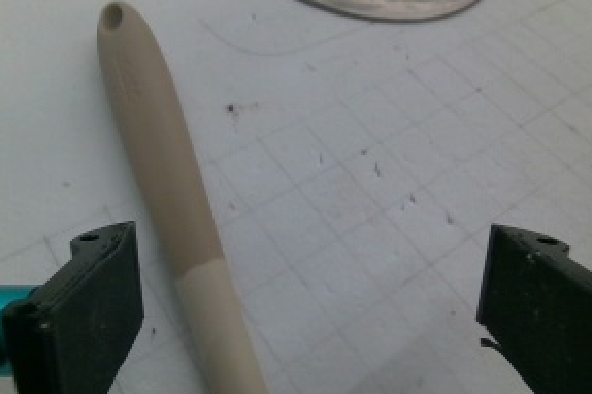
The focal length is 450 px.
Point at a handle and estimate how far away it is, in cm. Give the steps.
Pixel: (184, 236)
Edge pixels: (162, 251), (217, 233)
Size in the image = √((217 − 162)² + (251 − 233)²) = 58 px
Physical size ≈ 1.7 cm
Depth = focal length × physical size / size in the image = 450 × 1.7 / 58 = 13.2 cm
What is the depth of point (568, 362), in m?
0.07
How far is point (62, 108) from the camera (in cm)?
16.4
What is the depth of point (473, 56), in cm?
20.4
